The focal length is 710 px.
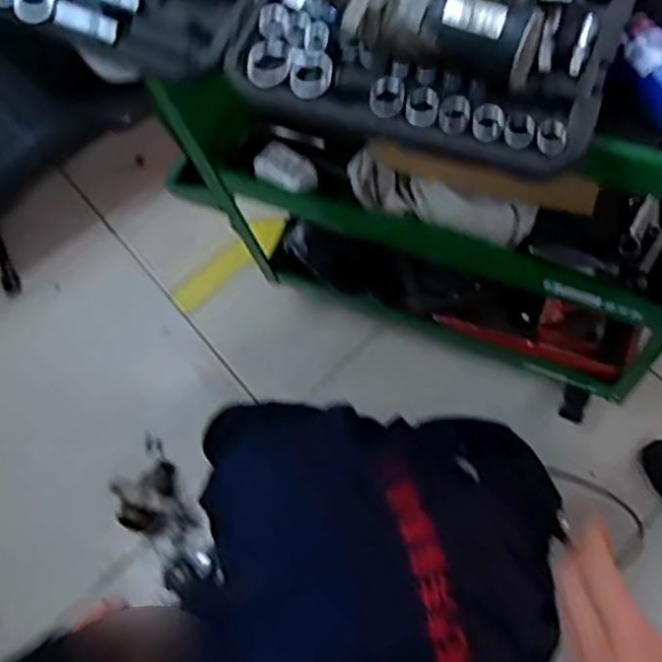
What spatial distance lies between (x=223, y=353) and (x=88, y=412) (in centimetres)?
32.5

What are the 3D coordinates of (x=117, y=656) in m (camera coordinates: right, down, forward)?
(-0.185, 0.283, 0.731)

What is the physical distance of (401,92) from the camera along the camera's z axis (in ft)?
2.007

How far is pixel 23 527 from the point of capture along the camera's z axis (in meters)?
1.513

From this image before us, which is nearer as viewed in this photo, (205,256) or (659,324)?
(659,324)

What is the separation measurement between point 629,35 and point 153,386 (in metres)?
1.274

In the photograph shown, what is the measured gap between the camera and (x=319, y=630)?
77.0 centimetres

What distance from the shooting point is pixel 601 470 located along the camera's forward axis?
1401 mm

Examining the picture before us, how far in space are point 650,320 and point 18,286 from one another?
1.290 meters

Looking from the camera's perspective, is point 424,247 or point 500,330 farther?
point 500,330

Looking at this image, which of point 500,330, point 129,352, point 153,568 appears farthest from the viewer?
point 129,352

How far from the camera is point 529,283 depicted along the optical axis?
0.979m

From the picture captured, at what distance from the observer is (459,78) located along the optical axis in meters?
0.612

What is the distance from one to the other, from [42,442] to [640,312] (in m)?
1.204

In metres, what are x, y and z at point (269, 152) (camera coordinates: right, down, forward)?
(-0.088, -0.261, 1.022)

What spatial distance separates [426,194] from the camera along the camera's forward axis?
3.257 feet

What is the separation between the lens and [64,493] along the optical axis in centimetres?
154.5

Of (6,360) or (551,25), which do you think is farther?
(6,360)

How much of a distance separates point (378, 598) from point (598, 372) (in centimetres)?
63.0

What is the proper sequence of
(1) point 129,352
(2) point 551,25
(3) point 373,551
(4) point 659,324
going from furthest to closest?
(1) point 129,352, (4) point 659,324, (3) point 373,551, (2) point 551,25

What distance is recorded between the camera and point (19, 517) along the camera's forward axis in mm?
1516

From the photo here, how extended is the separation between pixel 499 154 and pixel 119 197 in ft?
4.164

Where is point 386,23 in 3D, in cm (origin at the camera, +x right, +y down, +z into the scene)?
(4.7, -26.2, 57.2)
